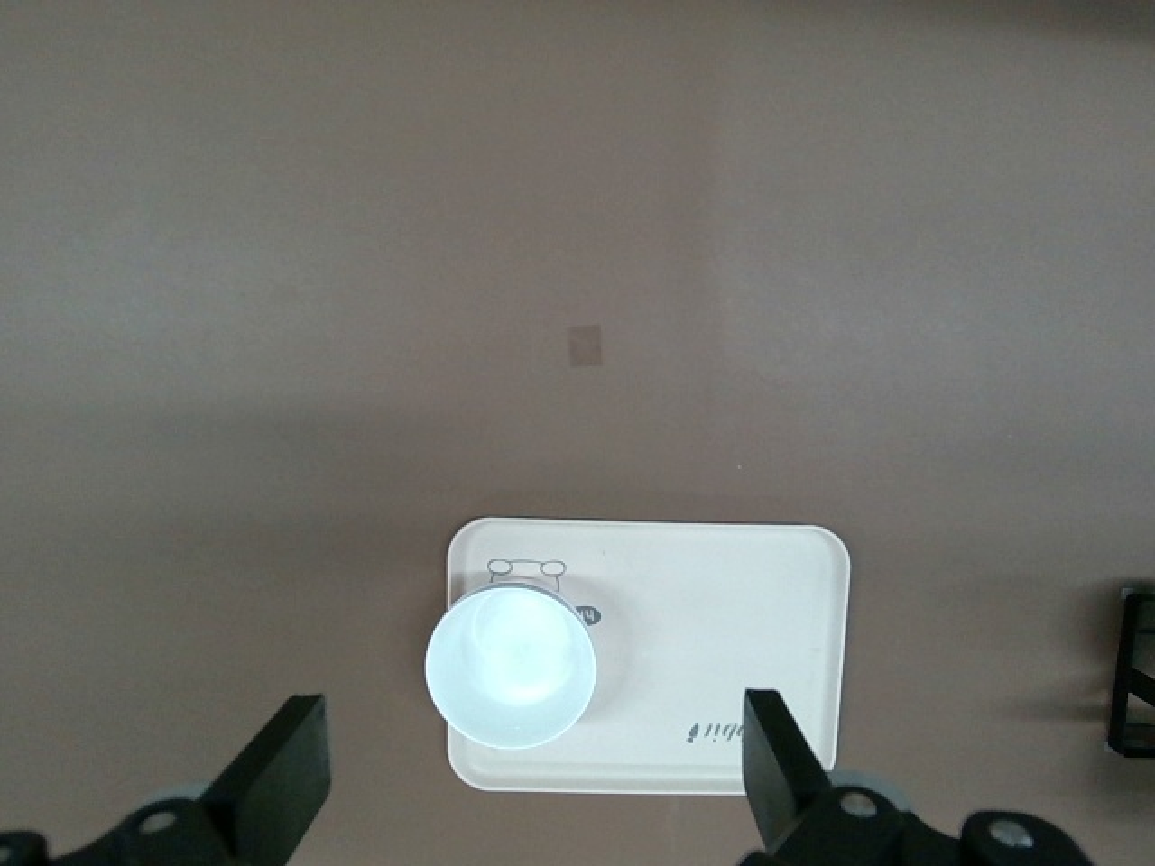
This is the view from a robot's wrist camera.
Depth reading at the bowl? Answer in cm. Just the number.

52.8

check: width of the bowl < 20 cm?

yes

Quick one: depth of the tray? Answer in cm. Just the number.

54.2

